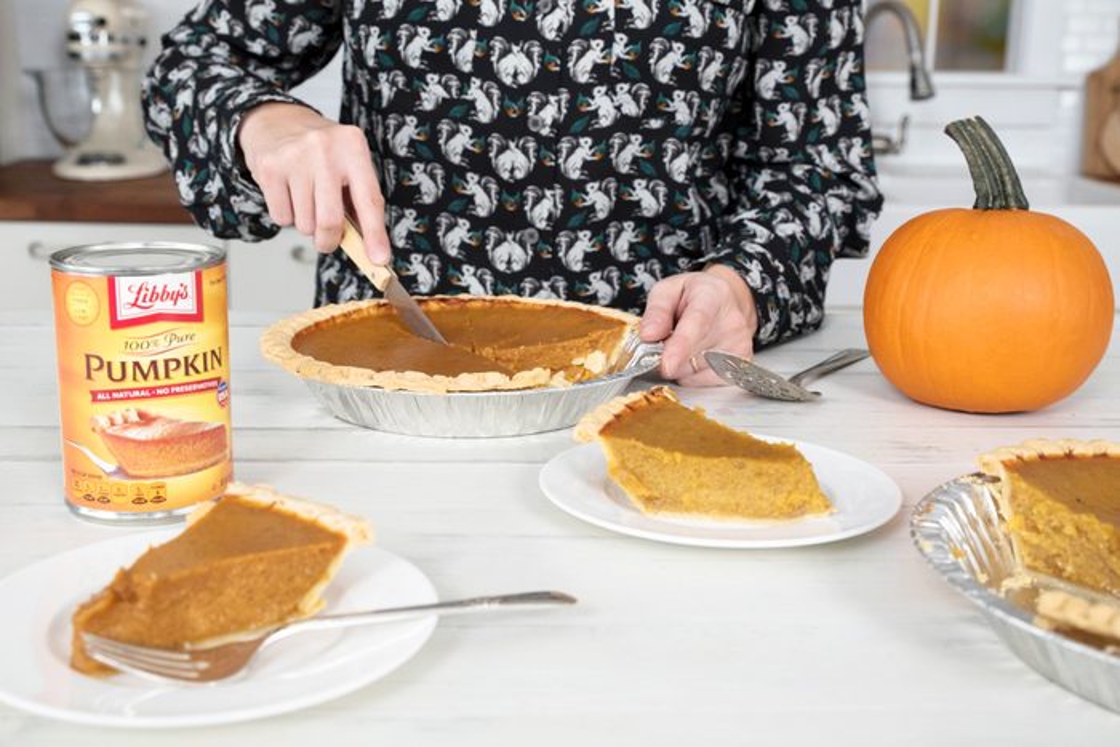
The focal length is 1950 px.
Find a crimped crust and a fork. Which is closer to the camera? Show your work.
Crimped crust: at (421, 379), depth ≈ 105.6 cm
Fork: at (245, 650), depth ≈ 79.7 cm
Compare the depths: 79.7 < 105.6
Closer: fork
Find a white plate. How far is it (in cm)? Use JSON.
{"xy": [829, 466], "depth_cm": 101.1}
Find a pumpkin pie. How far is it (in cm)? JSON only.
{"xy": [469, 351], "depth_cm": 116.6}
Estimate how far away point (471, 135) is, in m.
1.419
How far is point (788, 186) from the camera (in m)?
1.419
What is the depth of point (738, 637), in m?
0.845
